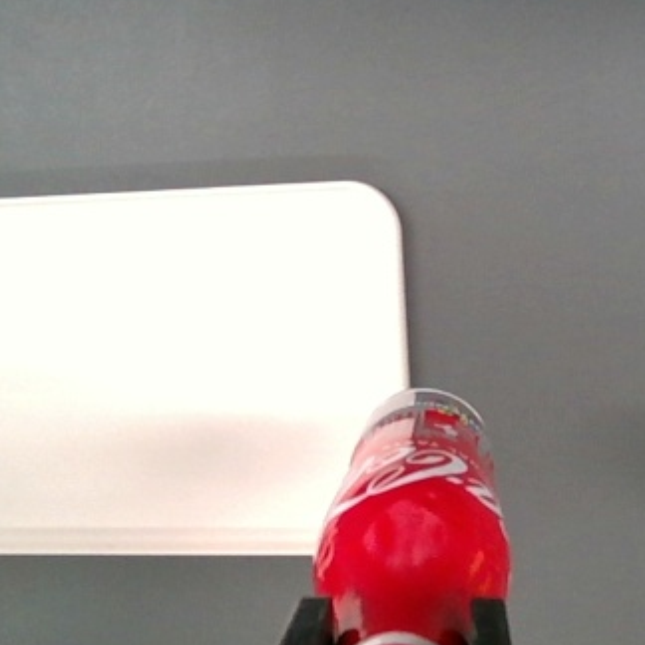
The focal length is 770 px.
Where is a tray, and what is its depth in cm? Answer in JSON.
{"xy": [94, 357], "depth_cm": 55.6}
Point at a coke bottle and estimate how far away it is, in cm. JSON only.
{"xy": [407, 544], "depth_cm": 18.2}
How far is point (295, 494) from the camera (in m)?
0.570
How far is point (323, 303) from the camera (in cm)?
53.6
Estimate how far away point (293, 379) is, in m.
0.550
